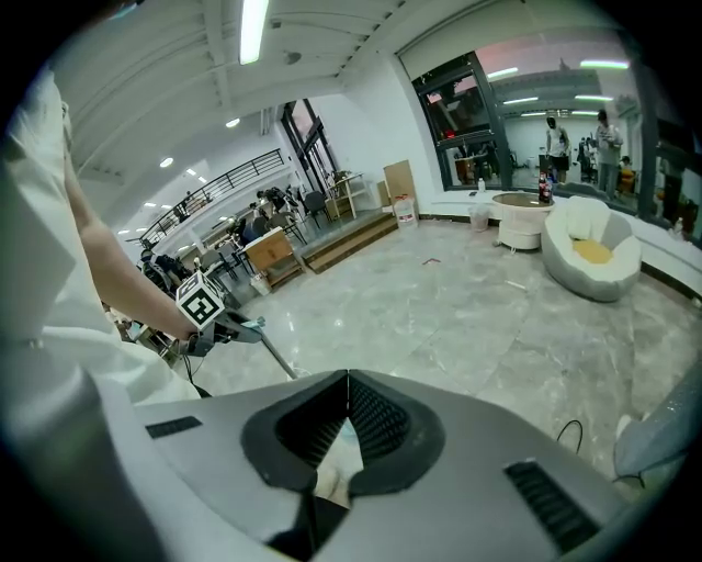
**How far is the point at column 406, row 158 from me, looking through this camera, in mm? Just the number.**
2006

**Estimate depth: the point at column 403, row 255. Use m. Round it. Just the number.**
1.80

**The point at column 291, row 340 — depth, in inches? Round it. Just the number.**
54

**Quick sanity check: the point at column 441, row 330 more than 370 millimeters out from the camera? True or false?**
true

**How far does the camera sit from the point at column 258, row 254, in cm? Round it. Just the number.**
202

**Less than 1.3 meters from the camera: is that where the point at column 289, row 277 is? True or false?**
false

